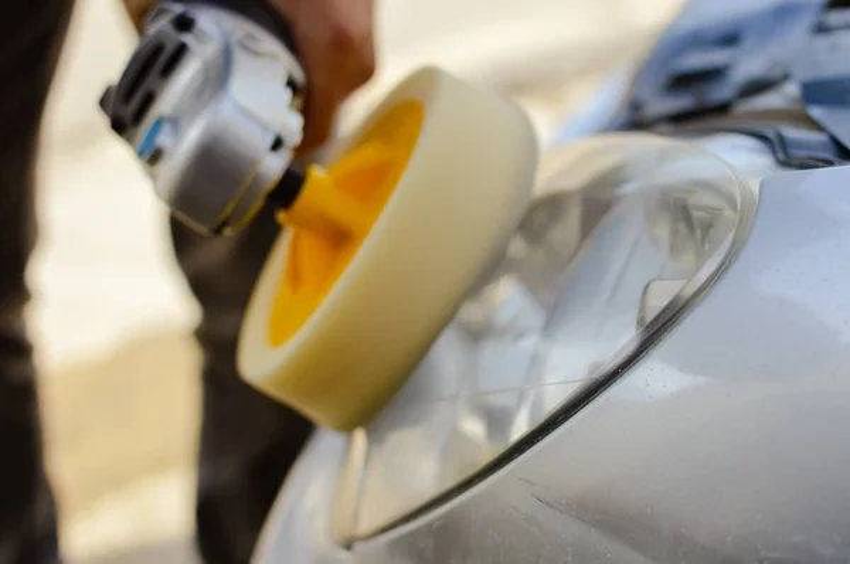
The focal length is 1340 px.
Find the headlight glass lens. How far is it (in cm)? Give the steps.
Position in the image: (551, 315)
Edges: (339, 533), (710, 153)
Apparent size = √((710 − 339)² + (533 − 153)²) = 531 px
Physical size ≈ 32.0 cm
Depth = focal length × physical size ÷ apparent size = 1340 × 32.0 ÷ 531 = 80.8 cm
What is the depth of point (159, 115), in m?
0.753
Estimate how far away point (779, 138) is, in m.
0.839
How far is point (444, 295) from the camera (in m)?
0.790
